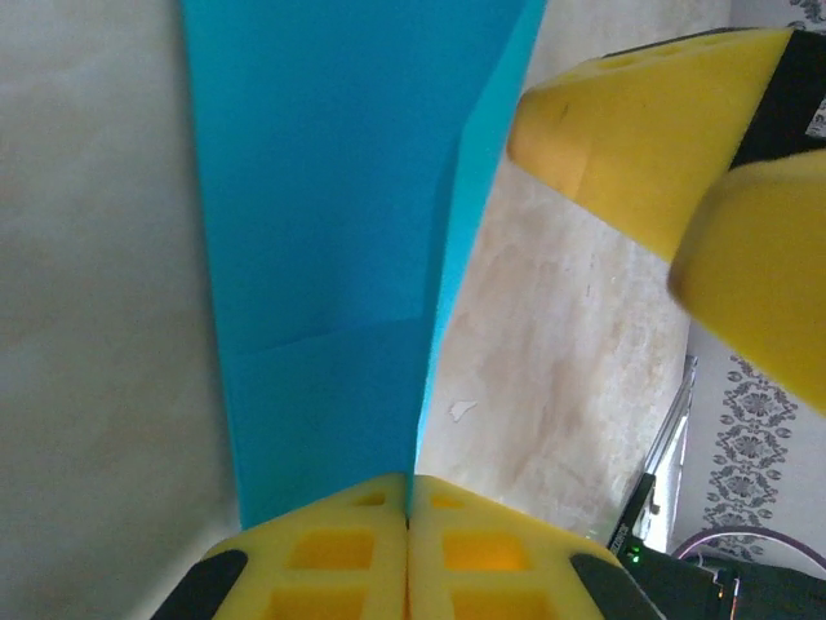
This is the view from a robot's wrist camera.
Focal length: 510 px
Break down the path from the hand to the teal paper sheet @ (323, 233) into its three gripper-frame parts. left: 1.5 cm, up: 4.6 cm, forward: 1.4 cm
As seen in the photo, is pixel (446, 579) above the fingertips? no
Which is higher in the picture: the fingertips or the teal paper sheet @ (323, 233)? the teal paper sheet @ (323, 233)
